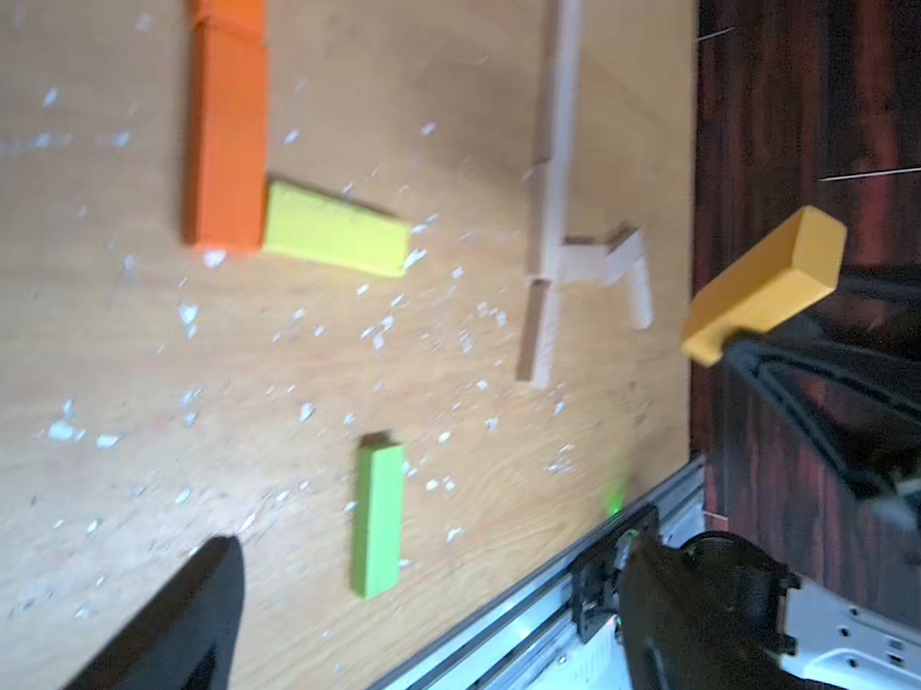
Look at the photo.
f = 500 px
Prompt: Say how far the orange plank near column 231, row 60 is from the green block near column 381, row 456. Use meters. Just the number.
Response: 0.203

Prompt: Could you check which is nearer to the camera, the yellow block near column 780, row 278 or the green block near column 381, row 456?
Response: yellow block

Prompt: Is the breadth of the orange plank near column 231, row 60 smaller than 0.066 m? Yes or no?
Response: yes

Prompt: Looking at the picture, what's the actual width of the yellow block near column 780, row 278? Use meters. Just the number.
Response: 0.028

